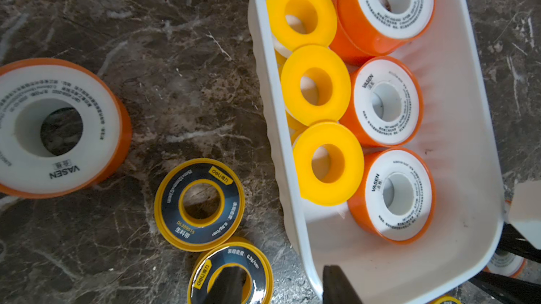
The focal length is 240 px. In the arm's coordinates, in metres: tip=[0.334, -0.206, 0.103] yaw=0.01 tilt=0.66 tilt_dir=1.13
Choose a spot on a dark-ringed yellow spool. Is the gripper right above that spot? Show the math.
Dark-ringed yellow spool: pixel (256, 283)
Spot straight below the gripper: (241, 226)
Gap right in the picture ≈ 0.008 m
Gap up in the picture ≈ -0.033 m
Picture right, in the arm's axes = (cos(yaw), sin(yaw)) = (cos(0.01), sin(0.01)) = (1.000, 0.010)
Picture up, in the arm's axes = (-sin(yaw), cos(yaw)) = (-0.010, 1.000)
Move = gap right × picture right + gap up × picture up = 0.008 × (1.000, 0.010) + (-0.033) × (-0.010, 1.000) = (0.008, -0.033) m
New position = tip + move = (0.334, -0.206) + (0.008, -0.033) = (0.342, -0.239) m
Length of the move = √(0.008² + (-0.033)²) = 0.034 m
Lined up (within 0.02 m)? 0.034 ≥ 0.02, so no
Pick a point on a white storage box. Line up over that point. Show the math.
White storage box: pixel (455, 110)
Spot straight below the gripper: (241, 226)
Gap right in the picture ≈ 0.163 m
Gap up in the picture ≈ 0.081 m
Picture right, in the arm's axes = (cos(yaw), sin(yaw)) = (cos(0.01), sin(0.01)) = (1.000, 0.010)
Picture up, in the arm's axes = (-sin(yaw), cos(yaw)) = (-0.010, 1.000)
Move = gap right × picture right + gap up × picture up = 0.163 × (1.000, 0.010) + 0.081 × (-0.010, 1.000) = (0.162, 0.083) m
New position = tip + move = (0.334, -0.206) + (0.162, 0.083) = (0.496, -0.123) m
Length of the move = √(0.162² + 0.083²) = 0.182 m
Lined up before moving (within 0.02 m)? 0.182 ≥ 0.02, so no
